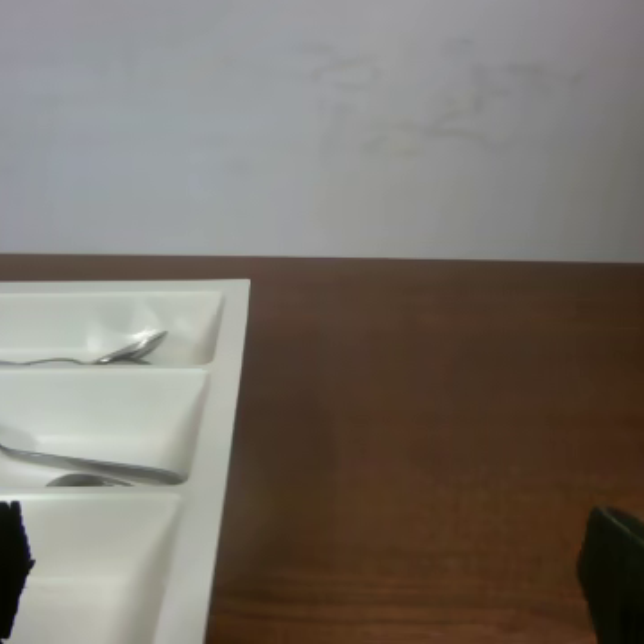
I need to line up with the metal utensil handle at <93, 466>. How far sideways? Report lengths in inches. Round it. 5 inches to the left.
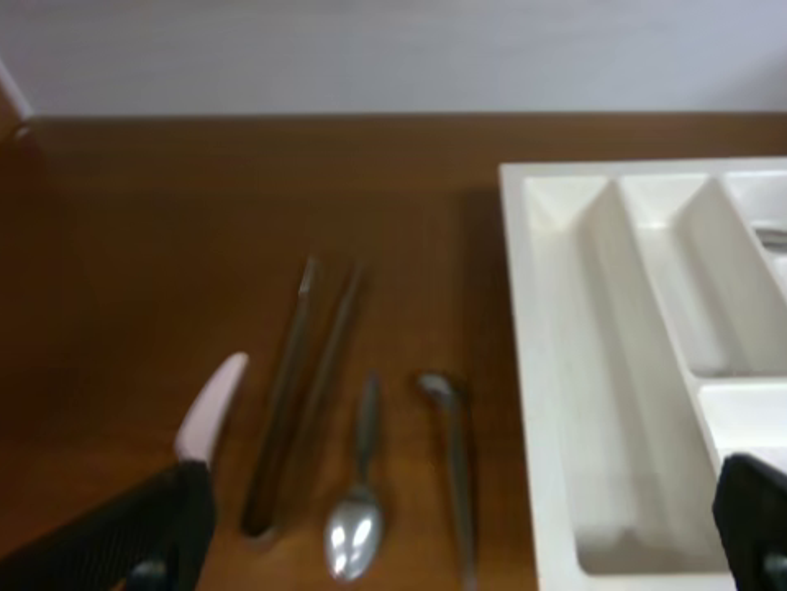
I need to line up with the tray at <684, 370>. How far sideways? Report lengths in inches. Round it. 5 inches to the right.
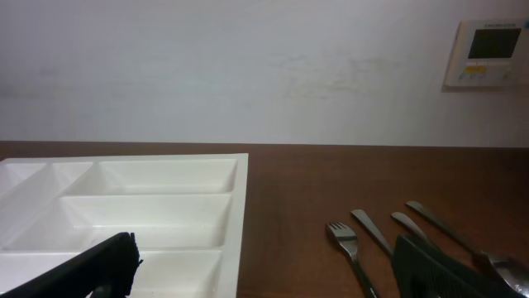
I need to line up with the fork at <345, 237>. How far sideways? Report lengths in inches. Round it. 4 inches to the right.
